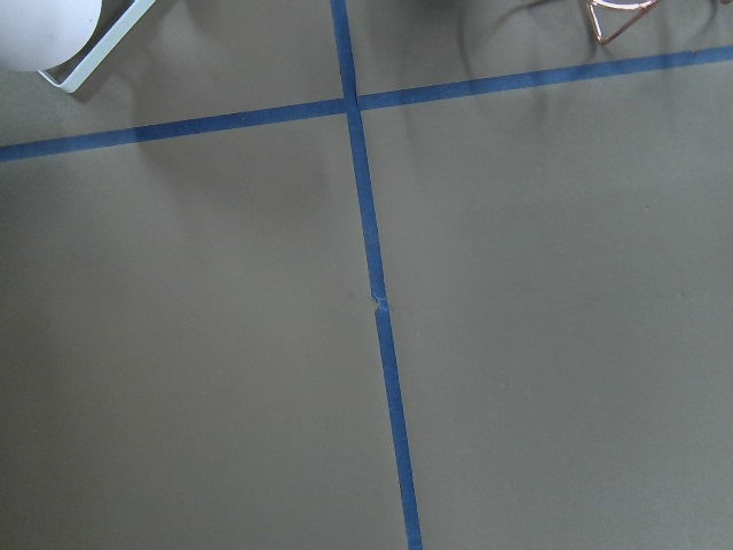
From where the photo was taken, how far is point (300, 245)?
0.361 meters

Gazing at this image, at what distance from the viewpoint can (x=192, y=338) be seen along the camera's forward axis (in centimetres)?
36.3

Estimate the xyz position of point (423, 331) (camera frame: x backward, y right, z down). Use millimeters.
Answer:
(-366, 39, 37)

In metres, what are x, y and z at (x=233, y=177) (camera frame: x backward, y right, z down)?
(-0.358, -0.090, -0.068)

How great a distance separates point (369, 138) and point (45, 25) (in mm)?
190

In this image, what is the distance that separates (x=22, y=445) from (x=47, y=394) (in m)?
0.040

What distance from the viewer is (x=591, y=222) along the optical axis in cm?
36.4

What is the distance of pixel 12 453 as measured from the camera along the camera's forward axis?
365 millimetres

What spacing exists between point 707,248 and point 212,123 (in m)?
0.348

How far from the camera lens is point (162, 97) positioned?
1.160ft

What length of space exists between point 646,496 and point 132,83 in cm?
45.4

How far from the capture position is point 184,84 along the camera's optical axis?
354 mm

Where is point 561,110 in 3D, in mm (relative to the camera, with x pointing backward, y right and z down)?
(-359, 131, -113)

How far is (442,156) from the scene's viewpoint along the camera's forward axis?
0.360 metres

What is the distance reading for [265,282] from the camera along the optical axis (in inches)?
14.25

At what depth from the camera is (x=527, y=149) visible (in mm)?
361

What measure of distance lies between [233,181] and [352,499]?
23.3 cm

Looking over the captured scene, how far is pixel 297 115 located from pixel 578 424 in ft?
0.944
